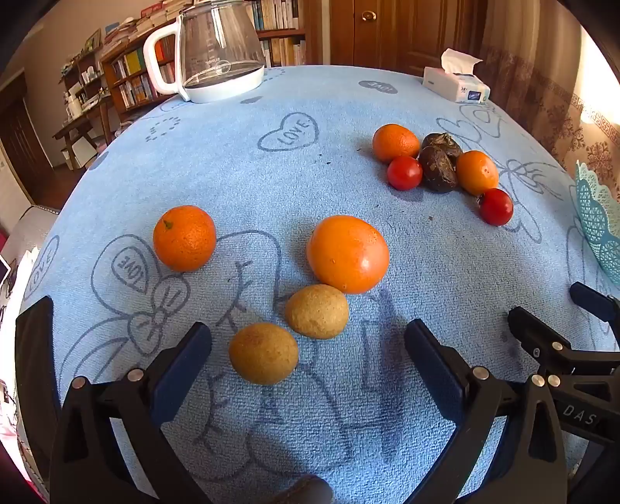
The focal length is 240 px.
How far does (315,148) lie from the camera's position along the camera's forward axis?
200mm

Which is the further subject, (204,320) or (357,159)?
(357,159)

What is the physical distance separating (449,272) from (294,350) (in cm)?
10.2

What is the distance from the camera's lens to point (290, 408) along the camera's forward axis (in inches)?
3.47

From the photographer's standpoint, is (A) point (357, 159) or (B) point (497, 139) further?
(B) point (497, 139)

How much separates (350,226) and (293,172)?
9.3cm

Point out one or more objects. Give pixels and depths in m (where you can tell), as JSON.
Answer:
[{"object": "large orange", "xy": [348, 254], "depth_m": 0.104}, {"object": "glass kettle", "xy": [211, 50]}, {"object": "tangerine", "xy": [185, 237], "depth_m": 0.114}, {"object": "tissue box", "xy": [456, 83], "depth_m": 0.279}, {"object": "blue-towelled worktop", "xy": [446, 252], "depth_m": 0.134}]

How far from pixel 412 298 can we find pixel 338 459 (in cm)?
8.9

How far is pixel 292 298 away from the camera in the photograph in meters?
0.10

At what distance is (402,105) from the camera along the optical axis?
0.27 m

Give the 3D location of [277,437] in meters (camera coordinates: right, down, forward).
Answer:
(-0.013, 0.078, 0.080)

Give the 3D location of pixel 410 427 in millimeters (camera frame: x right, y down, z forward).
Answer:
(46, 76, 79)

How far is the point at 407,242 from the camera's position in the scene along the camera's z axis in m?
0.14

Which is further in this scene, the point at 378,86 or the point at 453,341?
the point at 378,86

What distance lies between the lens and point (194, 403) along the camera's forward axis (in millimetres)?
87

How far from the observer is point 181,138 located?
227 millimetres

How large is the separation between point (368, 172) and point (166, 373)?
185mm

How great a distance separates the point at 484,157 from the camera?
142 mm
